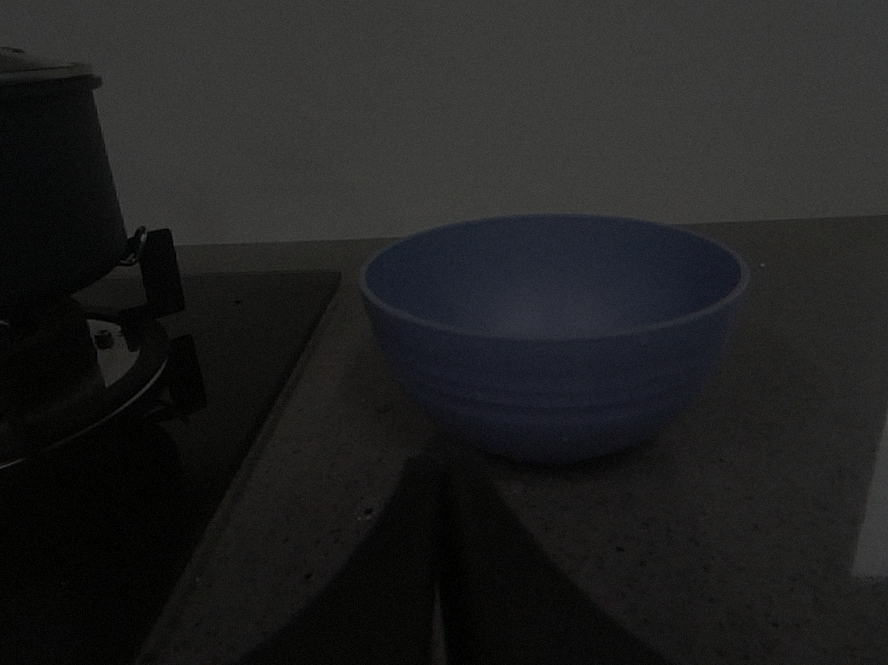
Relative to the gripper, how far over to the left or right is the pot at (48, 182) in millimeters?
left: 156 millimetres
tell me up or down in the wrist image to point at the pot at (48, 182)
up
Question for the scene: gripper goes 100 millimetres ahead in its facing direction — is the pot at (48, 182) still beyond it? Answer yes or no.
yes
